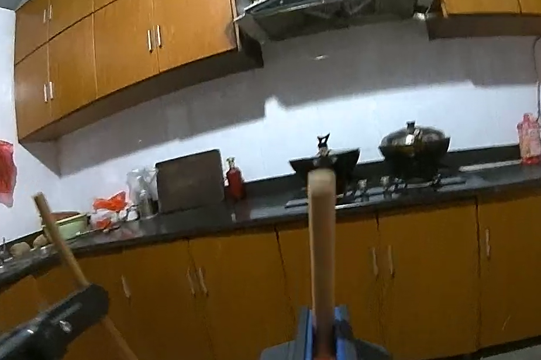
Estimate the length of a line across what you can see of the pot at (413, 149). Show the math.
Actual size ~ 26.9 cm
Edge pixels: (381, 141), (441, 161)
Apparent size = sqrt((441 - 381)**2 + (161 - 141)**2) = 63 px
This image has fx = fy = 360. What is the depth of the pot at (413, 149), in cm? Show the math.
Depth = focal length * actual size / apparent size = 360 * 26.9 / 63 = 153.7 cm
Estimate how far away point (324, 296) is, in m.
0.099
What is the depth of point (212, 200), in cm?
188.6
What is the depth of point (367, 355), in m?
0.092
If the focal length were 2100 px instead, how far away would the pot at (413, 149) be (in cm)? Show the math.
Depth = focal length * actual size / apparent size = 2100 * 26.9 / 63 = 896.7 cm
